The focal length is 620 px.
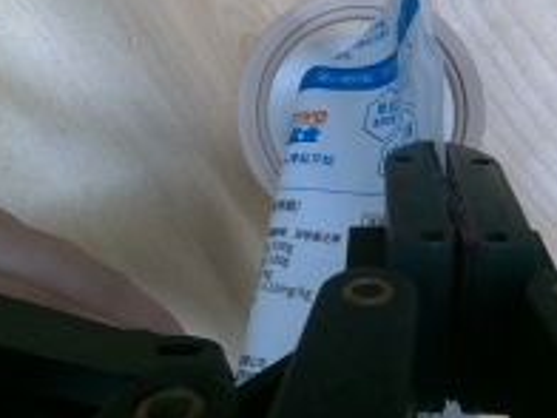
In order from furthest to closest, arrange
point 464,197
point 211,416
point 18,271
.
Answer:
point 18,271 → point 464,197 → point 211,416

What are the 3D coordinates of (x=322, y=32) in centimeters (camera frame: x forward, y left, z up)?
(19.1, -1.4, 5.5)

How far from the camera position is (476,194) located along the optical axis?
0.09m

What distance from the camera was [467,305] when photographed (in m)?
0.08

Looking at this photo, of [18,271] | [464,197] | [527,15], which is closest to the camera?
[464,197]

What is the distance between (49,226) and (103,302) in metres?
0.13

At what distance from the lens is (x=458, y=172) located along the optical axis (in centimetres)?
10.8

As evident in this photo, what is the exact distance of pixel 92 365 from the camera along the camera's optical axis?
0.10 m

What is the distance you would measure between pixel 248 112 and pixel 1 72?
0.15m

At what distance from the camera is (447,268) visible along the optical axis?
0.08 meters

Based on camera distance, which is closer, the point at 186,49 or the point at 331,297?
the point at 331,297

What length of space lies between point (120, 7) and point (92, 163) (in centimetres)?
7.1

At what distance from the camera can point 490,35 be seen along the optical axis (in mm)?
276

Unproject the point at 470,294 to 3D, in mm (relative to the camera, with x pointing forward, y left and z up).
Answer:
(81, -26, -12)

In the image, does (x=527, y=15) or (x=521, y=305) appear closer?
(x=521, y=305)

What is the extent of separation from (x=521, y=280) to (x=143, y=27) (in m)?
0.24

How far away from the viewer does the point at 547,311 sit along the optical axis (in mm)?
69

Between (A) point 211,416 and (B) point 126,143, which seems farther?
(B) point 126,143

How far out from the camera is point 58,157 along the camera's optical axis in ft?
0.95

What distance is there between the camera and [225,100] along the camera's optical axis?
0.28 m

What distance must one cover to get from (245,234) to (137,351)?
0.18 metres

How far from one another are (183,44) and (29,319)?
6.97 inches

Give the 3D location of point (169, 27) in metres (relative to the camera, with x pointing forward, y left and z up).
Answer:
(0.284, 0.048, 0.082)
